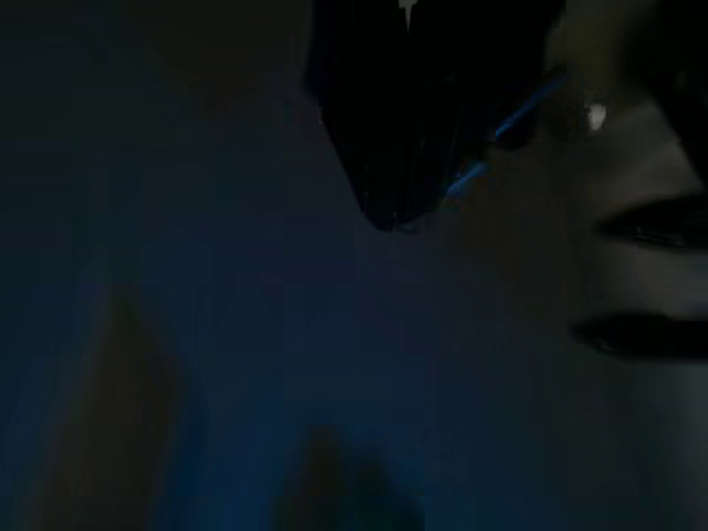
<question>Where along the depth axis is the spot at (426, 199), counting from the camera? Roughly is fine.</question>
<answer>Approx. 9cm</answer>
